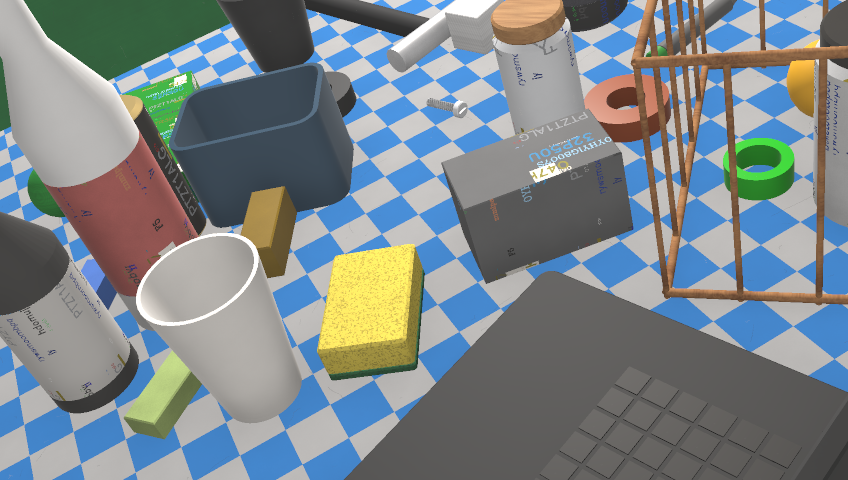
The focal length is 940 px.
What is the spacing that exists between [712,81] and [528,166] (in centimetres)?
23.6

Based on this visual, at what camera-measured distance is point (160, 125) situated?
913 mm

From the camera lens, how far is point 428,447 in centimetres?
57.8

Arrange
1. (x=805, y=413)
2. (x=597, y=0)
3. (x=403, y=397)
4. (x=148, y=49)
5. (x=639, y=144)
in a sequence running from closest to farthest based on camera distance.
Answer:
(x=805, y=413), (x=403, y=397), (x=639, y=144), (x=597, y=0), (x=148, y=49)

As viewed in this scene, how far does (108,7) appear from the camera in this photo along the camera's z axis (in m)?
1.177

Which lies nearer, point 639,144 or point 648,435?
point 648,435

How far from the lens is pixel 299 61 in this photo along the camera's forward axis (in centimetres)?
100.3

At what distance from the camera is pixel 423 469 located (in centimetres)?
56.7

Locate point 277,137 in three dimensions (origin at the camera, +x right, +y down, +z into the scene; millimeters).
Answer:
(-118, -83, 761)

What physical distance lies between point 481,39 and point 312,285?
32.3cm

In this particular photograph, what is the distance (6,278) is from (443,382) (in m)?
0.294

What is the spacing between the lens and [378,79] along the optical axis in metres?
0.943

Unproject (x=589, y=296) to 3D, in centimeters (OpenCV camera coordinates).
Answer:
(11.2, 3.8, 63.6)

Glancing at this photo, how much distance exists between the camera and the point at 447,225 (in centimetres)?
74.8

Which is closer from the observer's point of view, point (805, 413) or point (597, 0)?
point (805, 413)

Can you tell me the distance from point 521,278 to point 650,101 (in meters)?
0.199

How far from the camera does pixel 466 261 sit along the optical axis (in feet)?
2.333
